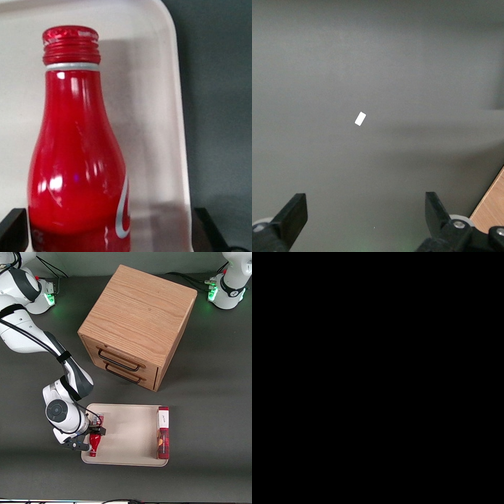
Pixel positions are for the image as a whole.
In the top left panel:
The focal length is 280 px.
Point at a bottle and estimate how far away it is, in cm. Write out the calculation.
Position in the image: (78, 175)
Endpoints: (31, 160), (122, 156)
Size in the image = sqrt((122 - 31)**2 + (160 - 156)**2) = 91 px
Actual size ~ 4.5 cm
Depth = focal length * actual size / size in the image = 280 * 4.5 / 91 = 13.8 cm
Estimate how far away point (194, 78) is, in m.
0.169
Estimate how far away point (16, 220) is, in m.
0.127
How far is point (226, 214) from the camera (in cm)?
17.0
